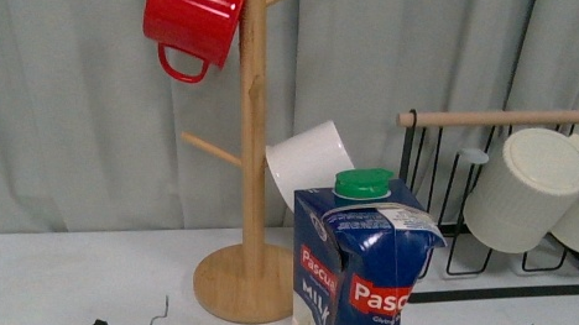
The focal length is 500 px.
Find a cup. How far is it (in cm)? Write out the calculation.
Pixel: (194, 0)
Edge pixels: (145, 6), (233, 35)
Apparent size = √((233 − 145)² + (35 − 6)²) = 93 px
Physical size ≈ 6.7 cm
Distance from the camera = focal length × physical size / apparent size = 500 × 6.7 / 93 = 36.0 cm
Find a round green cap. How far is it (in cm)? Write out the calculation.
Pixel: (363, 183)
Edge pixels: (335, 183), (387, 183)
Apparent size = 387 − 335 = 52 px
Physical size ≈ 2.8 cm
Distance from the camera = focal length × physical size / apparent size = 500 × 2.8 / 52 = 26.9 cm
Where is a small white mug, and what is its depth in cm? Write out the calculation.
Pixel: (307, 161)
Edge pixels: (274, 181), (344, 149)
Apparent size = √((344 − 274)² + (181 − 149)²) = 77 px
Physical size ≈ 6.5 cm
Distance from the camera = focal length × physical size / apparent size = 500 × 6.5 / 77 = 42.2 cm
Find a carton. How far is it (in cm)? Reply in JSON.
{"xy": [363, 251], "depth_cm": 23.8}
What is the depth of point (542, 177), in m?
0.41
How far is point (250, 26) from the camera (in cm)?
38.0
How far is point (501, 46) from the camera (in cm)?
50.1
